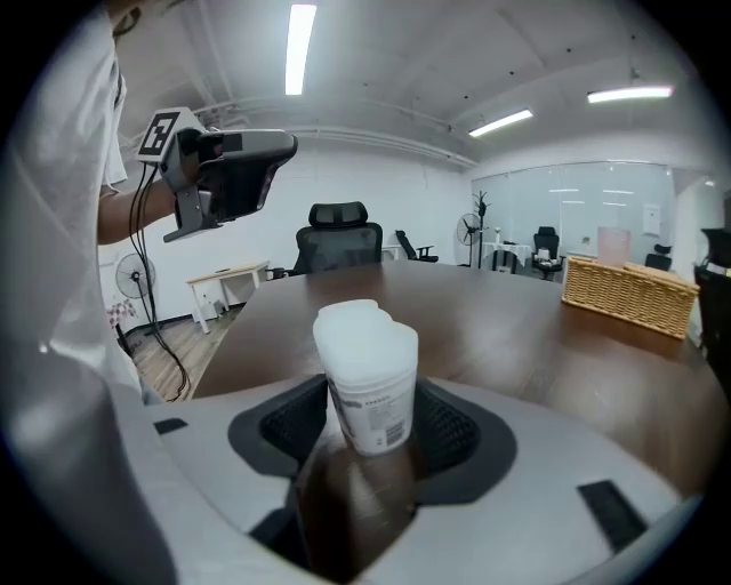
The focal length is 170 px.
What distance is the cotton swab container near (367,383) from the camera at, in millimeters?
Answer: Somewhere near 70 mm.
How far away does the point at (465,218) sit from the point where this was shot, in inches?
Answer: The depth is 148.2 in.
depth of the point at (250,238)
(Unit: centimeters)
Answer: 244.0 cm.
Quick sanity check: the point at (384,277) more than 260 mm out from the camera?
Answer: yes
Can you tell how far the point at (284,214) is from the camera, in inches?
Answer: Approximately 101.1 in.
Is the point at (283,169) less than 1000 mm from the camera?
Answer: no
